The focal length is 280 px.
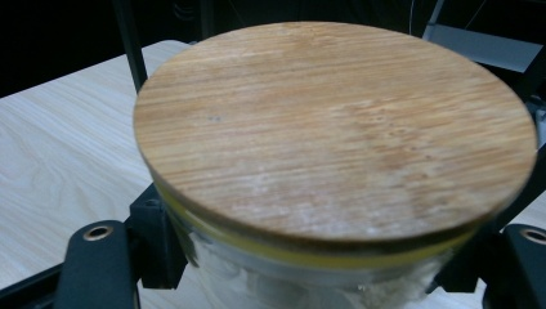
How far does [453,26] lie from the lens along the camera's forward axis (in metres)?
1.566

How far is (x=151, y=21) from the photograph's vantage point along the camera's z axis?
1.389 meters

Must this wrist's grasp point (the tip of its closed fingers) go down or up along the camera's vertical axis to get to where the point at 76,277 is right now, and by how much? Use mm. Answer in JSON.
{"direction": "down", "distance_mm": 19}

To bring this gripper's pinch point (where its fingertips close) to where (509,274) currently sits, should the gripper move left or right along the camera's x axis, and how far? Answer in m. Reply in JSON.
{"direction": "right", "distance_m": 0.047}

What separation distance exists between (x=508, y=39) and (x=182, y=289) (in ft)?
6.363

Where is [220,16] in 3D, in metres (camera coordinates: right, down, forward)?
(-0.289, -0.772, 1.556)

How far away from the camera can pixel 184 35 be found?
156.8 cm

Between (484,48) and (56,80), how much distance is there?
6.267ft

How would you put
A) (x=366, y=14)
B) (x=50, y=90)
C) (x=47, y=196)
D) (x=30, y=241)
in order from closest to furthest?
(x=30, y=241) → (x=47, y=196) → (x=50, y=90) → (x=366, y=14)

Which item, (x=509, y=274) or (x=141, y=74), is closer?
(x=509, y=274)

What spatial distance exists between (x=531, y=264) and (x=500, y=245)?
0.010m

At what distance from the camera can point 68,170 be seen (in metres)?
0.285

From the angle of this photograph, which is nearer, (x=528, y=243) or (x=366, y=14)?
(x=528, y=243)

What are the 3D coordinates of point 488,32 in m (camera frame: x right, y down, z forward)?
(1.204, -0.677, 1.548)

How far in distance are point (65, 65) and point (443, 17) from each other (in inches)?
75.15

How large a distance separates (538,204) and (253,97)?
0.354 metres

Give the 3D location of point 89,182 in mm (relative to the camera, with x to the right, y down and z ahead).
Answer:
(-181, 28, 274)

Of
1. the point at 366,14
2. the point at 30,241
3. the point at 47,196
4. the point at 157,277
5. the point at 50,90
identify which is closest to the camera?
the point at 157,277

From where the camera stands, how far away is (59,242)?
225 mm

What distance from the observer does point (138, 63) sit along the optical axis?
0.813 feet

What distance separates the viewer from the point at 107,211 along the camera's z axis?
0.249 m

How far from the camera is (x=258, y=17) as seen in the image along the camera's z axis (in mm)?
1569

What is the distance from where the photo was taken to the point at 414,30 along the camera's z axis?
1.725 m

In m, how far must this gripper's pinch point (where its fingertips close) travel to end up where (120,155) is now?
0.261

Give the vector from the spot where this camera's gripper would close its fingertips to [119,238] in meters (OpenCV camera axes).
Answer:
(-0.047, 0.014, -0.043)

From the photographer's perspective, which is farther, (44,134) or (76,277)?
(44,134)
